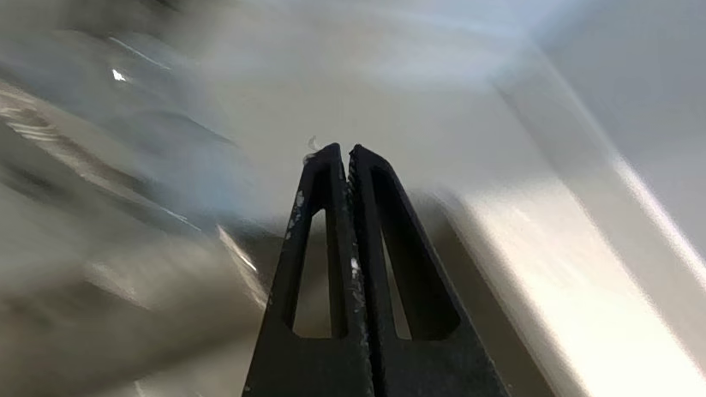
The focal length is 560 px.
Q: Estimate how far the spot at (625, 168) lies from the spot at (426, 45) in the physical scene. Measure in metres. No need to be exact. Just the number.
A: 0.20
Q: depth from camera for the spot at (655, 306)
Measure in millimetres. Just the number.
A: 471
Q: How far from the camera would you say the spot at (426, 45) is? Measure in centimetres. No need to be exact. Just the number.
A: 44
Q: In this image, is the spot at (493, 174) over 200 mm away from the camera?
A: yes
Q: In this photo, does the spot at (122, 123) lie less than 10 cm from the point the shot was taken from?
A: no
